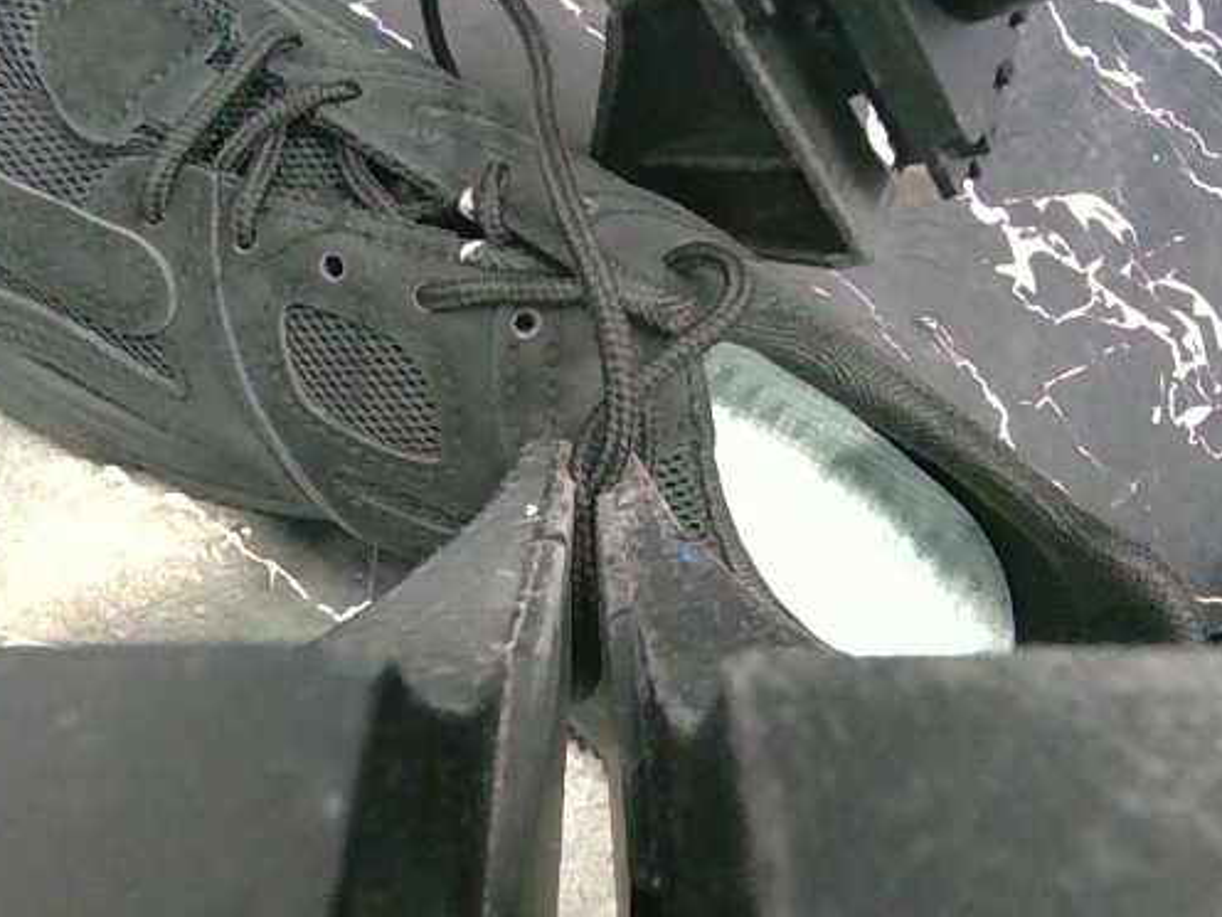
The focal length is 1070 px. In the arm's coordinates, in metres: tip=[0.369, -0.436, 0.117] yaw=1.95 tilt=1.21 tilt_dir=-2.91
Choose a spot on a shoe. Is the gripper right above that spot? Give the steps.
Shoe: pixel (193, 220)
Spot straight below the gripper: (423, 538)
Error right in the picture ≈ -0.054 m
Error up in the picture ≈ 0.037 m
Picture right, in the arm's axes = (cos(yaw), sin(yaw)) = (cos(1.95), sin(1.95)) = (-0.370, 0.929)
Picture up, in the arm's axes = (-sin(yaw), cos(yaw)) = (-0.929, -0.370)
Move = error right × picture right + error up × picture up = -0.054 × (-0.370, 0.929) + 0.037 × (-0.929, -0.370) = (-0.014, -0.064) m
New position = tip + move = (0.369, -0.436) + (-0.014, -0.064) = (0.355, -0.500) m
Distance to move = √((-0.014)² + (-0.064)²) = 0.066 m
Lined up (within 0.02 m)? 0.066 ≥ 0.02, so no
